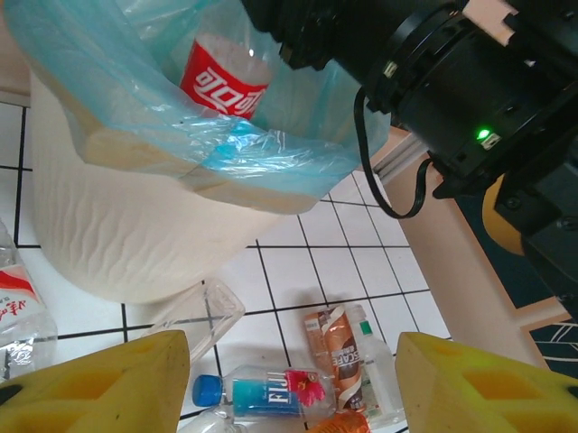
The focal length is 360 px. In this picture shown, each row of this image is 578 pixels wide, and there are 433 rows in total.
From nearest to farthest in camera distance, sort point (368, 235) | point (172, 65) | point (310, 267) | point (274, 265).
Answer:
point (172, 65) → point (274, 265) → point (310, 267) → point (368, 235)

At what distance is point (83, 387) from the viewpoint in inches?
2.82

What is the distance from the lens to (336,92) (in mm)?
351

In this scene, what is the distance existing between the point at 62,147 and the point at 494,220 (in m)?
0.75

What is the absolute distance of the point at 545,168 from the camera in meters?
0.15

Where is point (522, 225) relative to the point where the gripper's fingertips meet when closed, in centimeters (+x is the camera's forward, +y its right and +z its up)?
(6.3, 10.3, 3.1)

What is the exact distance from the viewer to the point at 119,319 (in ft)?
1.27

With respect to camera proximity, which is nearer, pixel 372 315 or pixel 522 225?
pixel 522 225

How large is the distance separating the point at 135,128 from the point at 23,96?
16.62 inches

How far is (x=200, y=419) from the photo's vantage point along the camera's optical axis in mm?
380

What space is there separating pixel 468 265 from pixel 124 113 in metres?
0.76

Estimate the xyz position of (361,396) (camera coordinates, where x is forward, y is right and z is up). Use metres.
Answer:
(0.464, 0.097, -0.233)

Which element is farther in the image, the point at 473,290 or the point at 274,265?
the point at 473,290

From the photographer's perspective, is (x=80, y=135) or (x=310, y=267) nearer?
(x=80, y=135)

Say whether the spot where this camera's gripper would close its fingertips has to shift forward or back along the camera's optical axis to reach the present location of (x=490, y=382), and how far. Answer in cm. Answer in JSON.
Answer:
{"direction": "back", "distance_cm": 2.3}

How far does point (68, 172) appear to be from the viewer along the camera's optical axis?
236 mm

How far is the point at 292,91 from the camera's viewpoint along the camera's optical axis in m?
0.38

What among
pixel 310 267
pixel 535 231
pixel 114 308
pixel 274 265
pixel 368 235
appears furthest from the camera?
pixel 368 235

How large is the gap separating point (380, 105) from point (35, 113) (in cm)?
22.0

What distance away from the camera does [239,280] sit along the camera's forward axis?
0.50 m

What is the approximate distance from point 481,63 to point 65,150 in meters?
0.23

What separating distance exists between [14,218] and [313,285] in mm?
400

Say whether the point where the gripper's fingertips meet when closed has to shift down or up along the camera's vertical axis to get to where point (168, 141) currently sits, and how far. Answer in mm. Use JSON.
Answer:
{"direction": "up", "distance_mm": 71}

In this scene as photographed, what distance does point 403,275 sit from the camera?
71.6 cm

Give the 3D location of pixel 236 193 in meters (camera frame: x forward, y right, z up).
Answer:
(0.209, -0.030, 0.015)

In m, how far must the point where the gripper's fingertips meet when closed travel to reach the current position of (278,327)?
0.42

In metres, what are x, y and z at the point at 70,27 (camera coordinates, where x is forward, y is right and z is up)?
(0.160, -0.098, 0.087)
